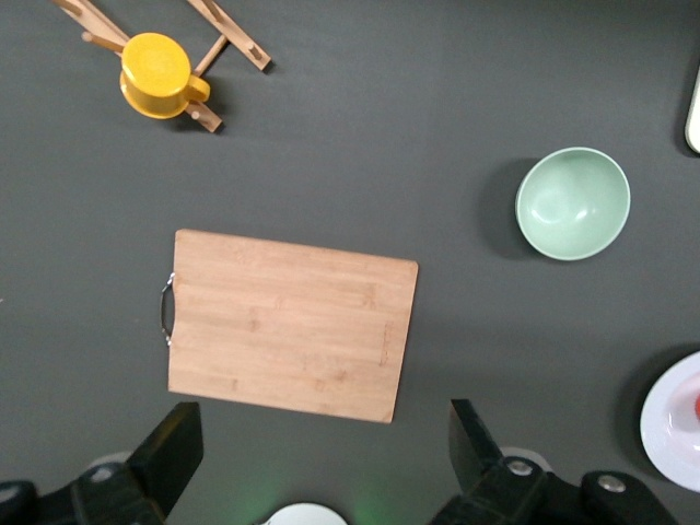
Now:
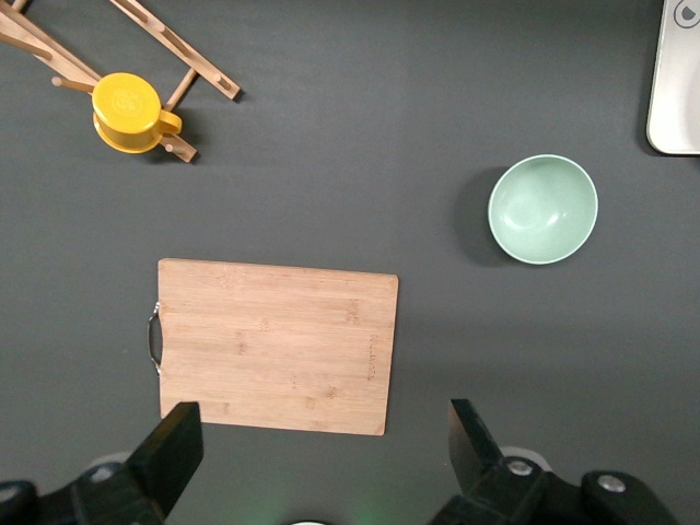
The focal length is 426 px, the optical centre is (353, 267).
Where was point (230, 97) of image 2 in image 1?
[259, 68]
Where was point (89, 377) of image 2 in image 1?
[98, 345]
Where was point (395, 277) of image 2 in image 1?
[415, 263]
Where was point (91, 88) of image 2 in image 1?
[120, 47]
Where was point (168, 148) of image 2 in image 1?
[195, 115]
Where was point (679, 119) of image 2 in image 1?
out of view
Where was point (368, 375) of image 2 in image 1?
[380, 361]
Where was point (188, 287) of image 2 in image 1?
[204, 259]
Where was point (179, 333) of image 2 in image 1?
[192, 305]
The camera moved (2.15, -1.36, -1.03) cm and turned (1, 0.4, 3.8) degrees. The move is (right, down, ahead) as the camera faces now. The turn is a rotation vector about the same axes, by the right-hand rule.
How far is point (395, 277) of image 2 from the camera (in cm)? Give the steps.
In image 1: (415, 263)
Lens distortion: small
Corrected for the turn = (415, 263) rotated by (-1, -0.4, -3.8) degrees = (412, 266)
Disparity in x = 412 - 395 = 17 px
Pixels from centre = 412 - 353 = 59 px
Depth = (focal length * move right - pixels from centre * move ahead) / disparity = (426 * 2.15 - 59 * (-1.03)) / 17 = (915.9 - (-60.77)) / 17 = 976.67 / 17 = 57.5 cm
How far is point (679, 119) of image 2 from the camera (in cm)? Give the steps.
In image 1: out of view, so can't triangulate
Depth by eye ~ 54.7 cm
